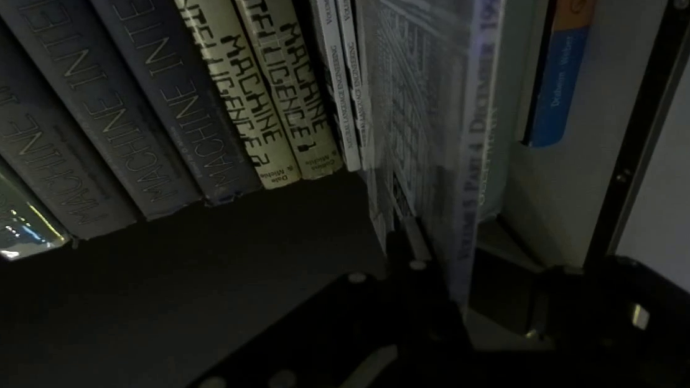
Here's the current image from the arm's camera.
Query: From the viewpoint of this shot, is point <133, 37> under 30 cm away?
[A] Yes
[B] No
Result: [A] Yes
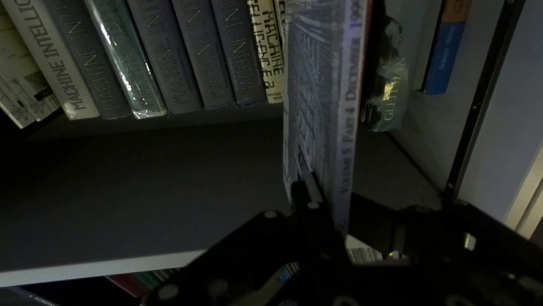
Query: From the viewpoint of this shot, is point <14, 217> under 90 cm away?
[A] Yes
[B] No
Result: [A] Yes
